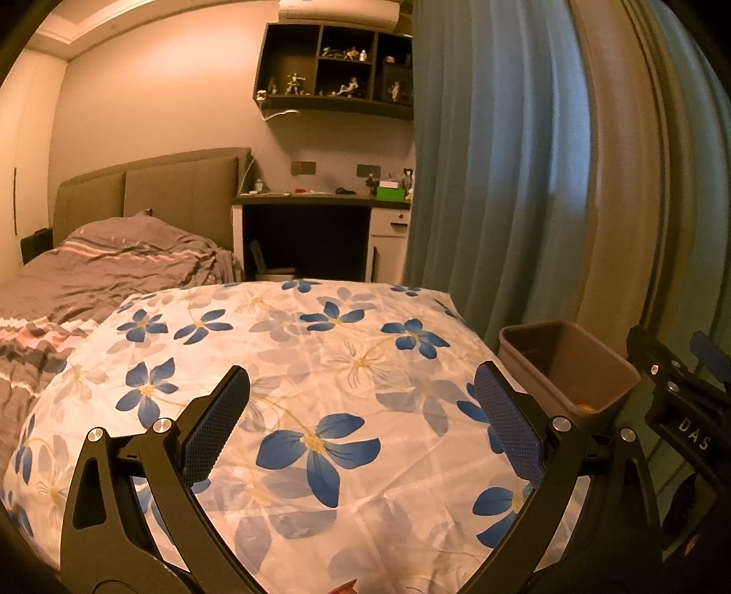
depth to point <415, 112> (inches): 51.5
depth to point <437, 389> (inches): 11.5
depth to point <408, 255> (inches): 57.5
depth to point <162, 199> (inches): 53.4
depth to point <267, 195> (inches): 54.7
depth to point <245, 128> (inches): 60.6
